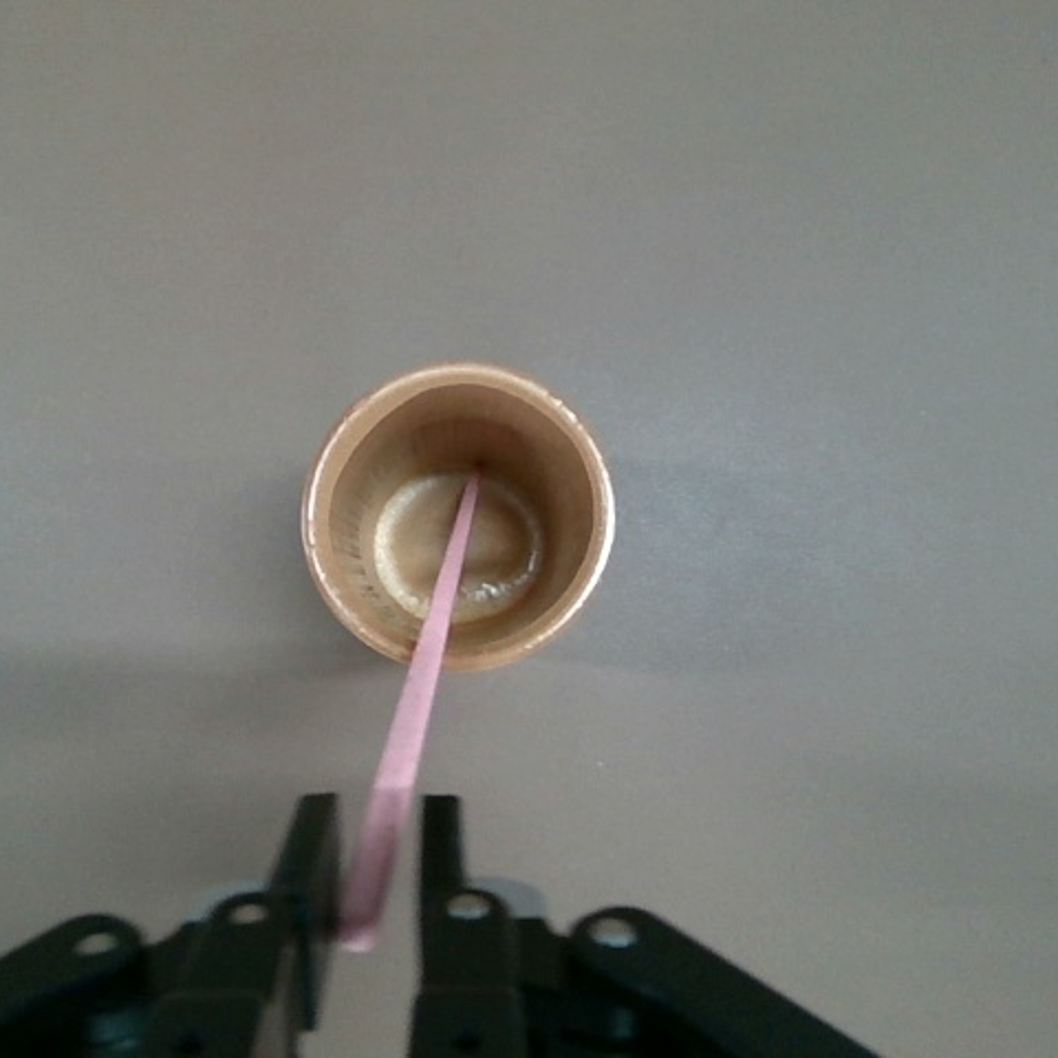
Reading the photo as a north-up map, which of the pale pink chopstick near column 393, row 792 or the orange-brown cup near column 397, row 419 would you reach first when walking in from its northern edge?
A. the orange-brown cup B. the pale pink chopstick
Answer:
A
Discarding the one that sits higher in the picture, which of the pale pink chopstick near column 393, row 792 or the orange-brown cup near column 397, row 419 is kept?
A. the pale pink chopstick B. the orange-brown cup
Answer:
A
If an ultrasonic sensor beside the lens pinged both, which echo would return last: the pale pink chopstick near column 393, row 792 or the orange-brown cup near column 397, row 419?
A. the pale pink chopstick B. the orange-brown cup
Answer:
B
